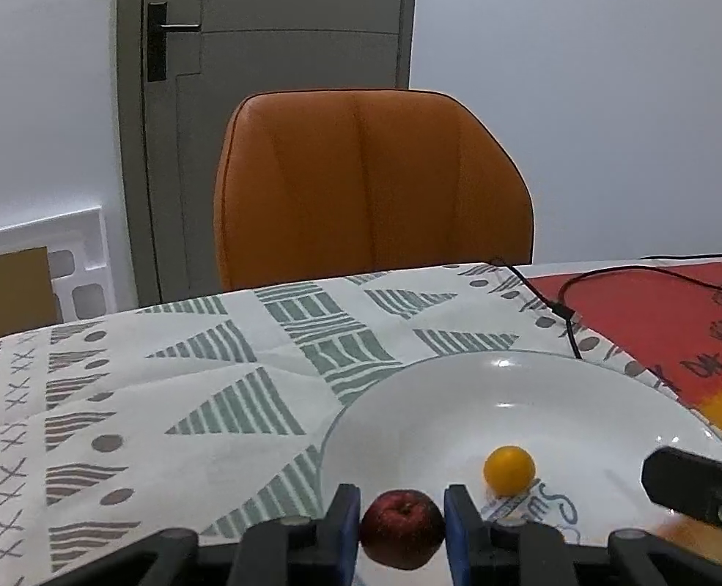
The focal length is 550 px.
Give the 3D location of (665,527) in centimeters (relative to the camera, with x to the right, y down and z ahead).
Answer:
(14.7, 11.0, 21.5)

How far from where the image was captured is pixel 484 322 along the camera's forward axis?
1.369 ft

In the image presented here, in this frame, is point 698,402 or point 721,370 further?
point 721,370

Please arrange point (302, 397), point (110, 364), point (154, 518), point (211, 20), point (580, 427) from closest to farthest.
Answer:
point (154, 518) < point (580, 427) < point (302, 397) < point (110, 364) < point (211, 20)

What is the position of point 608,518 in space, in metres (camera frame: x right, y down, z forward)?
(0.120, 0.108, 0.228)

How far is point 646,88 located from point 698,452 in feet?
2.807

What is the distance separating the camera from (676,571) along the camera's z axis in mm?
72

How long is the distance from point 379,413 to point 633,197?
0.887 meters

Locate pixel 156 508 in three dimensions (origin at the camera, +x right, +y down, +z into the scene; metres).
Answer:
(-0.101, 0.100, 0.236)

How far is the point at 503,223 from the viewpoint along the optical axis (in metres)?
0.786

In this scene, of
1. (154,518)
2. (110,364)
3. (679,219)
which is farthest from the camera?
(679,219)

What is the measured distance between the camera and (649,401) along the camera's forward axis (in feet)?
0.885

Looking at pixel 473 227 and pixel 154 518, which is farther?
pixel 473 227

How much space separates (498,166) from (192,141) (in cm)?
102.8

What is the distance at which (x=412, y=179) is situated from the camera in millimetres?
780

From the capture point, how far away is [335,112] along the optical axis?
2.425ft

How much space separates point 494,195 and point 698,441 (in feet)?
1.928

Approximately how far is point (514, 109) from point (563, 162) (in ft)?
0.696

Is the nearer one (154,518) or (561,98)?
(154,518)

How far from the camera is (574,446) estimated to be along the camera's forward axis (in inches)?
10.74

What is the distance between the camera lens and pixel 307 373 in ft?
1.130

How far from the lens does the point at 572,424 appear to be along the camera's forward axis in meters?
0.280

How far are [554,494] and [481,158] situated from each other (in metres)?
0.621
